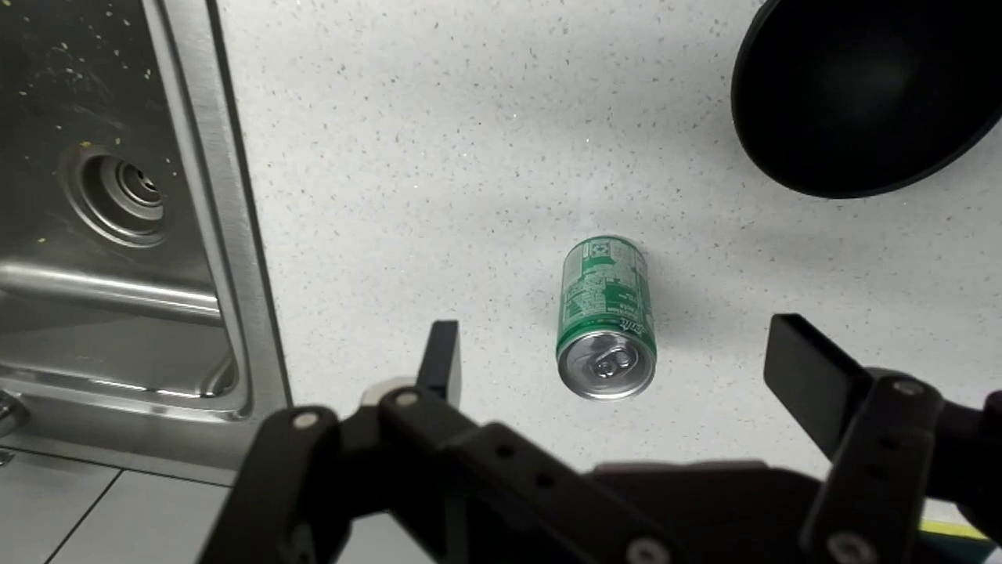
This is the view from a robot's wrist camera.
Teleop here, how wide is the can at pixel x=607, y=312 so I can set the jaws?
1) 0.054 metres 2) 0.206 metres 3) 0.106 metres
1

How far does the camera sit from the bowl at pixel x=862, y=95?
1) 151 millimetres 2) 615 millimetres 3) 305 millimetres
3

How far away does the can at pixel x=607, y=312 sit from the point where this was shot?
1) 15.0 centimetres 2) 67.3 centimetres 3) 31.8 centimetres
3

